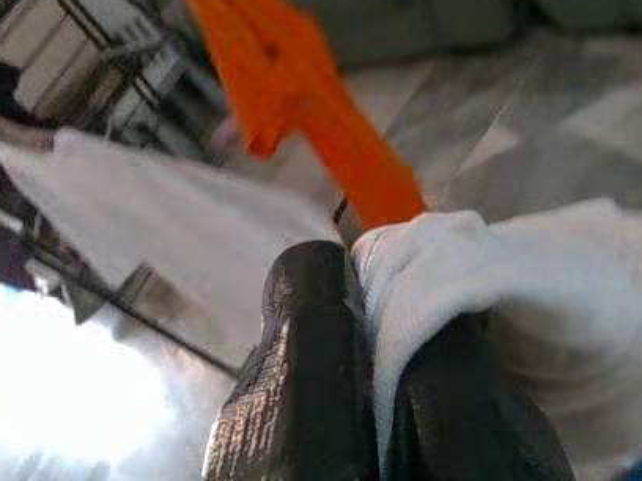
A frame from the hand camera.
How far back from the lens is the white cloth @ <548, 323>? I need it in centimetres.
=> about 7.5 centimetres
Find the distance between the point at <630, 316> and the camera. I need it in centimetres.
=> about 7.9 centimetres
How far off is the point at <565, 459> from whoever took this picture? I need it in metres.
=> about 0.061 metres
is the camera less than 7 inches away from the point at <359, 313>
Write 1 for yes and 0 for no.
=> 1
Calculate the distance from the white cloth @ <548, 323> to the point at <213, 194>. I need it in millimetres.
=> about 681 millimetres
